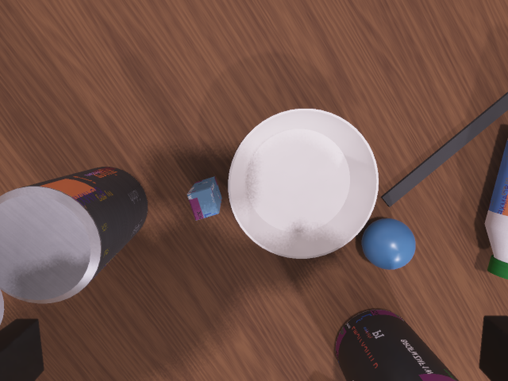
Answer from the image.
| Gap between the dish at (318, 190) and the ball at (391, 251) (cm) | 0.9 |
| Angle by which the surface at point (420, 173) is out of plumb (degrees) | 89 |
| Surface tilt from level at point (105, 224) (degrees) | 90 |
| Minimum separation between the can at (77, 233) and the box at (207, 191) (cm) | 4.3 |
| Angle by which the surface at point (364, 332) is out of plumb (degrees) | 0 |
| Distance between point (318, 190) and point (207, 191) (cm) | 10.9 |
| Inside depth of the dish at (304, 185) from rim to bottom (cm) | 2.5 |
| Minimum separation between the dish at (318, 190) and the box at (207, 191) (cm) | 0.7 |
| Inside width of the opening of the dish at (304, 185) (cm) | 11.7 |
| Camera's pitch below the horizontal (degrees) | 81 |
